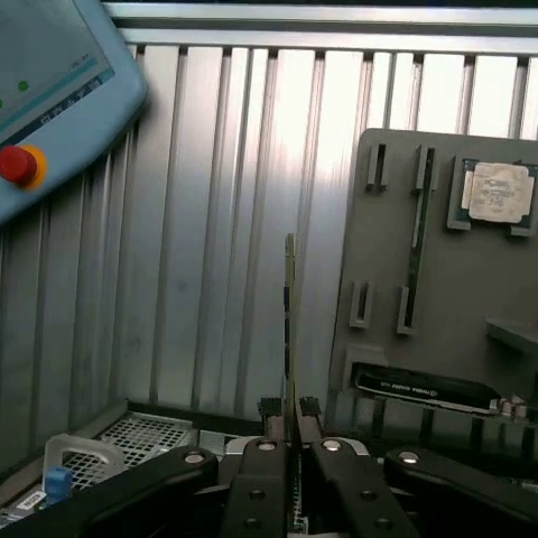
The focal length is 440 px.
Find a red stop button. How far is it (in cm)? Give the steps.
Location: (15, 163)
Edges: (8, 181), (24, 149)
Apparent size = √((24 - 8)² + (181 - 149)²) = 36 px
Actual size ≈ 2.9 cm
Depth = focal length · actual size / apparent size = 440 · 2.9 / 36 = 35.4 cm
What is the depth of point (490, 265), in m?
0.34
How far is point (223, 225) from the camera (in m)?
0.38
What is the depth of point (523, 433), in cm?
35.3
